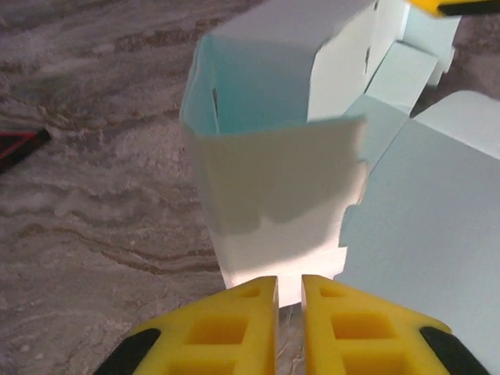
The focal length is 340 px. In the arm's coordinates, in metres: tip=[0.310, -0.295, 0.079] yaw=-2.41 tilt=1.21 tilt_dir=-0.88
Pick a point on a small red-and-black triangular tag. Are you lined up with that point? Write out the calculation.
Small red-and-black triangular tag: at (18, 144)
Where the gripper would land if lowered straight down: (273, 357)
Gap right in the image ≈ -0.145 m
Gap up in the image ≈ 0.099 m
Image right, in the arm's axes = (cos(yaw), sin(yaw)) = (cos(-2.41), sin(-2.41)) = (-0.744, -0.668)
Image up, in the arm's axes = (-sin(yaw), cos(yaw)) = (0.668, -0.744)
Move = gap right · image right + gap up · image up = -0.145 · (-0.744, -0.668) + 0.099 · (0.668, -0.744) = (0.174, 0.023) m
Goal = tip + move = (0.310, -0.295) + (0.174, 0.023) = (0.484, -0.272) m
Length of the move = √(0.174² + 0.023²) = 0.176 m
Lined up (within 0.02 m)? 0.176 ≥ 0.02, so no
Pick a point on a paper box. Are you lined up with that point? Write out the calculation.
Paper box: at (474, 201)
Where the gripper would land if lowered straight down: (273, 357)
Gap right in the image ≈ 0.116 m
Gap up in the image ≈ 0.086 m
Image right, in the arm's axes = (cos(yaw), sin(yaw)) = (cos(-2.41), sin(-2.41)) = (-0.744, -0.668)
Image up, in the arm's axes = (-sin(yaw), cos(yaw)) = (0.668, -0.744)
Move = gap right · image right + gap up · image up = 0.116 · (-0.744, -0.668) + 0.086 · (0.668, -0.744) = (-0.029, -0.141) m
Goal = tip + move = (0.310, -0.295) + (-0.029, -0.141) = (0.281, -0.436) m
Length of the move = √((-0.029)² + (-0.141)²) = 0.144 m
Lined up (within 0.02 m)? 0.144 ≥ 0.02, so no
